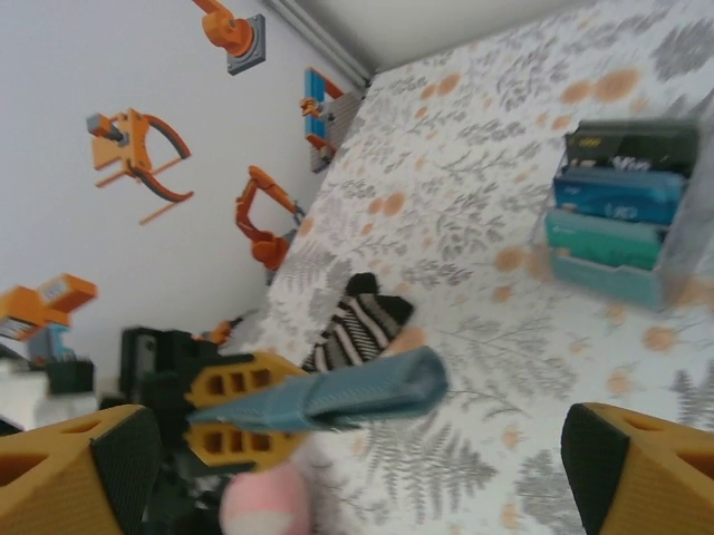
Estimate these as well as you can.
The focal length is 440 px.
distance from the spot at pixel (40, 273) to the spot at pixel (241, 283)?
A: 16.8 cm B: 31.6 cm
B
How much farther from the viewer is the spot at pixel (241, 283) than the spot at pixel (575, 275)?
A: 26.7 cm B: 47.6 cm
B
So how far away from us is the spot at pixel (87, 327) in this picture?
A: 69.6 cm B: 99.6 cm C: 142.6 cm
A
